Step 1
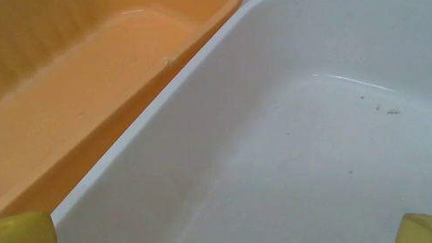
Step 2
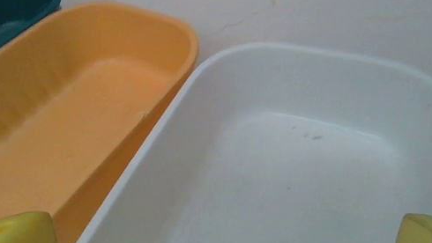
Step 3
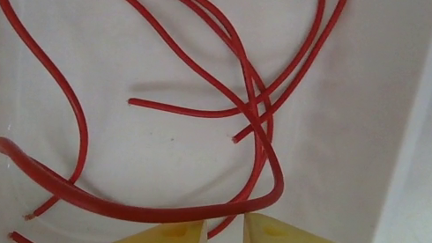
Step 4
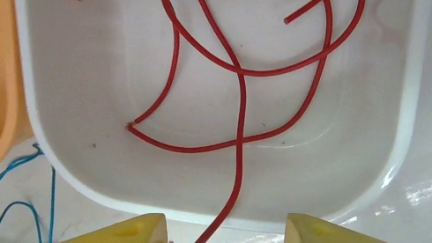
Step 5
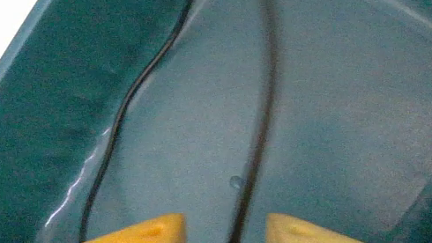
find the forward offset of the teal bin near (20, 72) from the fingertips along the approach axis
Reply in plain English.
It's 4.2 cm.
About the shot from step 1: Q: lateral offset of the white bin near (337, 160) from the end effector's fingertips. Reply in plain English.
Estimate: 5.8 cm to the right.
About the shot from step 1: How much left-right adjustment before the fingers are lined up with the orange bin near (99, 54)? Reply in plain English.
About 9.9 cm to the left, I think.
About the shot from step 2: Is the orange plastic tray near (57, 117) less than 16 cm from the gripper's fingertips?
no
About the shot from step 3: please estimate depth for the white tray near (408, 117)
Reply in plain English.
Roughly 17.8 cm from the viewpoint.
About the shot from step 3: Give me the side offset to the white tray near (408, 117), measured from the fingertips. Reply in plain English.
Estimate: 9.5 cm to the right.
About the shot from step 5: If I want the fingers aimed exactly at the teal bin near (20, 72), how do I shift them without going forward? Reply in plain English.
About 7.1 cm to the left and 2.9 cm up.
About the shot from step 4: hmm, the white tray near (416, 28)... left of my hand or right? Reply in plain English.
Confirmed: right.
